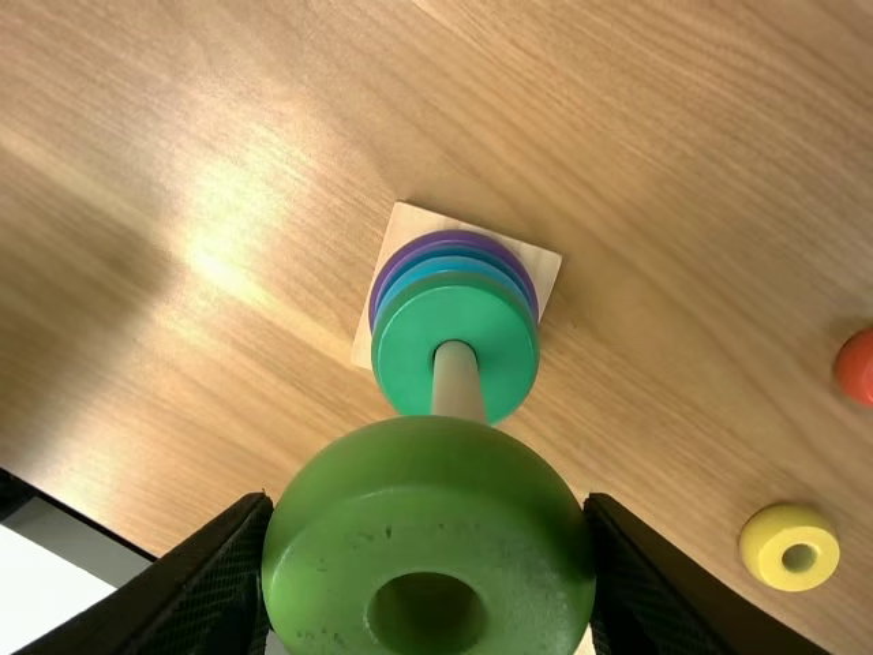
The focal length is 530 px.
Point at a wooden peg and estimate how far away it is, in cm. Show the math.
Position in the image: (457, 389)
Edge pixels: (433, 382), (479, 382)
Apparent size = 479 - 433 = 46 px
Physical size ~ 1.3 cm
Depth = focal length * physical size / apparent size = 530 * 1.3 / 46 = 15.0 cm
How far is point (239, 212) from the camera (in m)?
0.268
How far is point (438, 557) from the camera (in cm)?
7.4
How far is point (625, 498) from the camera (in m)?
0.305
